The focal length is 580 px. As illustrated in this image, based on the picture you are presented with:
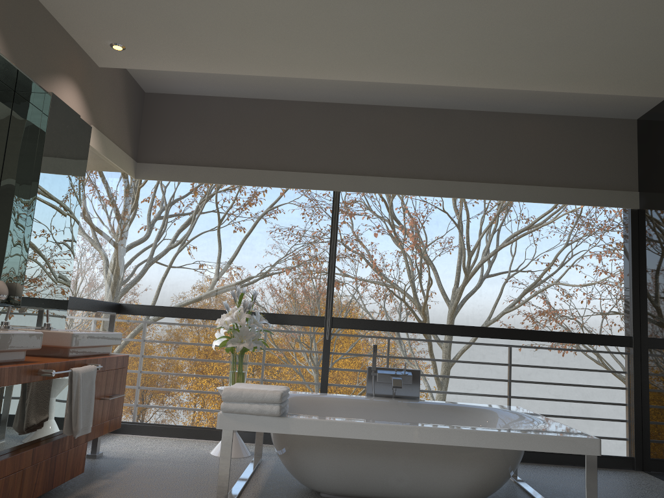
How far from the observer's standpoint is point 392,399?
163 inches

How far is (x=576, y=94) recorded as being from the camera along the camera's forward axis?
472cm

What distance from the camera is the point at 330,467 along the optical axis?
3179 millimetres

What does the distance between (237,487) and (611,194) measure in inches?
153

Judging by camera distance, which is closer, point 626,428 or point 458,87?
point 458,87

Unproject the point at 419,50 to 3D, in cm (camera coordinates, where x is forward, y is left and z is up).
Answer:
(372, -56, 125)

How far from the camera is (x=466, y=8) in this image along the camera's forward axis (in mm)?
3214

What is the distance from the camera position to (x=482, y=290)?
22.0 feet

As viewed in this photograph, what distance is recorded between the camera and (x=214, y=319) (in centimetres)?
494

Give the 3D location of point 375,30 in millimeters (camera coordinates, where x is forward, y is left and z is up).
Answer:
(3515, -264, 1299)

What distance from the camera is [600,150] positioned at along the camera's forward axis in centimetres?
509

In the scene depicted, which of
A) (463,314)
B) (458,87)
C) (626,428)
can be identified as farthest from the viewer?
(626,428)

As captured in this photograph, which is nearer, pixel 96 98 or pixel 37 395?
pixel 37 395

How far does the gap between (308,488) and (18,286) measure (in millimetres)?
2110

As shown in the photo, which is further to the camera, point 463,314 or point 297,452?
point 463,314

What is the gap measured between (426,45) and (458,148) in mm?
1609

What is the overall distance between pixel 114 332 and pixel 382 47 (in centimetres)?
257

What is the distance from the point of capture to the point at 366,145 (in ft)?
16.8

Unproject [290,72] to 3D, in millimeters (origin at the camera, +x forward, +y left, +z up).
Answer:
(4163, 298, 1233)

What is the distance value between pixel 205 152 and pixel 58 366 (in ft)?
8.64

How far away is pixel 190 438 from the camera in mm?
4788

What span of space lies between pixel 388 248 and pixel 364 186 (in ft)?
6.51

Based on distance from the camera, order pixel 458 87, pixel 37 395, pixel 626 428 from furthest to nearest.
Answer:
pixel 626 428, pixel 458 87, pixel 37 395
